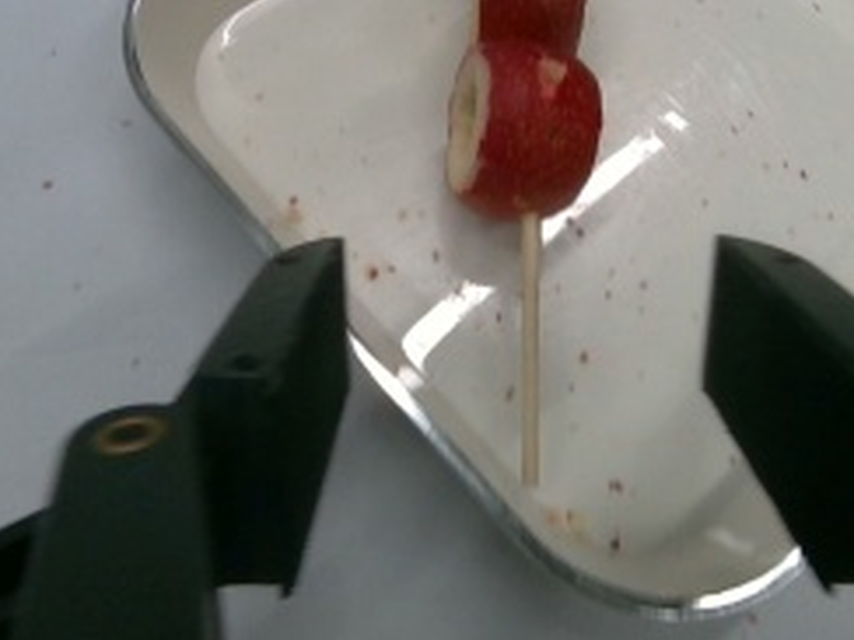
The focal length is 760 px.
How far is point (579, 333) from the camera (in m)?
0.135
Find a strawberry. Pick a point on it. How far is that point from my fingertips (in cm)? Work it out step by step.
Where the fingertips would meet: pixel (517, 295), depth ≈ 11.2 cm
Strawberry: pixel (526, 96), depth ≈ 10.4 cm
Ahead = object depth - fingertip depth = 10.4 - 11.2 = -0.8 cm
Right of the fingertips ≈ 0.1 cm
Down from the fingertips ≈ -2.8 cm
Total distance = √(ahead² + right² + down²) = √((-0.8)² + 0.1² + (-2.8)²) = 2.9 cm
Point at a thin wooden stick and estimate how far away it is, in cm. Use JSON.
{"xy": [533, 218], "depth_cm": 11.2}
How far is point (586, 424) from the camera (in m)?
0.129
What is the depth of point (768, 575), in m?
0.106
